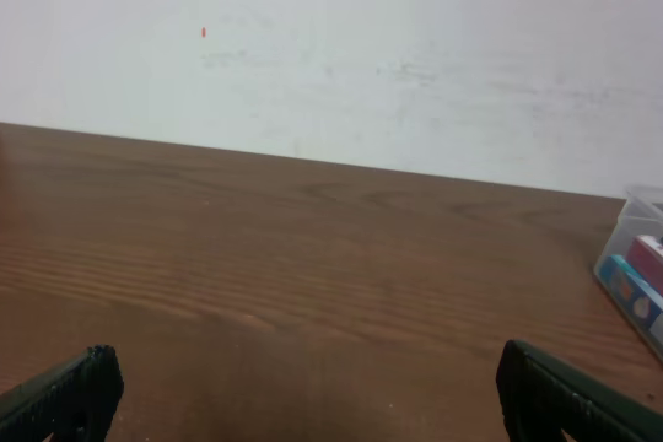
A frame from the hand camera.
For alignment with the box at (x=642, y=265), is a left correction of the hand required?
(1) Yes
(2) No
(2)
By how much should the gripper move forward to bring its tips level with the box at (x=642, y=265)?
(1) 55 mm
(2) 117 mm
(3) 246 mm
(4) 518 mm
(3)
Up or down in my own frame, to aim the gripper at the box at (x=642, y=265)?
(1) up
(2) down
(2)
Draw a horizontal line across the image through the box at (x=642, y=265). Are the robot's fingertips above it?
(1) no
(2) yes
(1)
